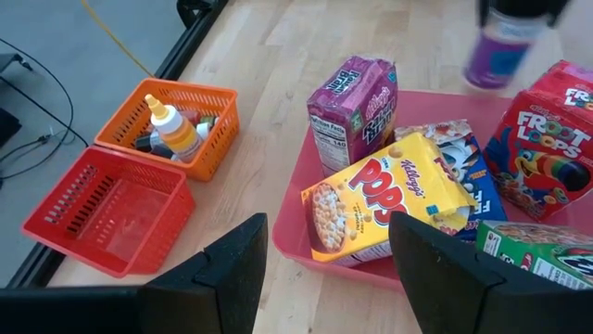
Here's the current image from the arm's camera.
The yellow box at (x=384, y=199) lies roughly 13.6 cm from the fingertips.
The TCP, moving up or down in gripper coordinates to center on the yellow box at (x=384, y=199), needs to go 4.5 cm down.
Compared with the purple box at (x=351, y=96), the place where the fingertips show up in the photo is lower.
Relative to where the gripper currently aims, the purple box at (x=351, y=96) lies 3.0 cm to the right and 3.0 cm up.
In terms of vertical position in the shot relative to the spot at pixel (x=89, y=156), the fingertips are further down.
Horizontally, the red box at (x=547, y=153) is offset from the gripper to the right.
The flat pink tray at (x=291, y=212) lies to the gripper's left.
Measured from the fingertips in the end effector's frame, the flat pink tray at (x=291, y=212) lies 1.8 cm to the left, 7.4 cm down and 14.7 cm forward.
